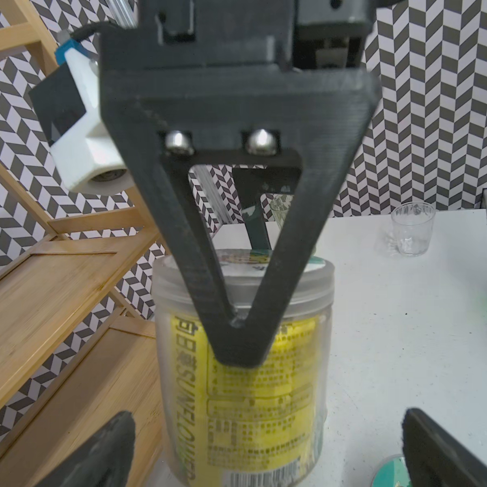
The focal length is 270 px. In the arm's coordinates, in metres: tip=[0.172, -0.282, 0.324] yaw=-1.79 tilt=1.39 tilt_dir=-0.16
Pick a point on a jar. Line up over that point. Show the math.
Jar: at (262, 393)
Where the gripper would land: (253, 414)
Gap right in the picture ≈ 0.005 m
Gap up in the picture ≈ 0.005 m
Picture right, in the arm's axes = (cos(yaw), sin(yaw)) = (cos(-1.79), sin(-1.79)) = (-0.217, -0.976)
Picture up, in the arm's axes = (-sin(yaw), cos(yaw)) = (0.976, -0.217)
Move = gap right × picture right + gap up × picture up = 0.005 × (-0.217, -0.976) + 0.005 × (0.976, -0.217) = (0.004, -0.006) m
Target = tip + move = (0.172, -0.282) + (0.004, -0.006) = (0.176, -0.288) m
Length of the move = √(0.004² + (-0.006)²) = 0.007 m
Already lined up (within 0.02 m)? 0.007 < 0.02, so yes
